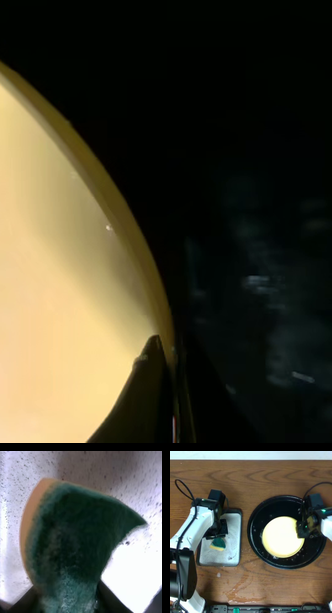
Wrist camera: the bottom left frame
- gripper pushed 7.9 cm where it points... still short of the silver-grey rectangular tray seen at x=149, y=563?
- No.
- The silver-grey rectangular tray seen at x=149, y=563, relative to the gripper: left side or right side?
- Confirmed: right.
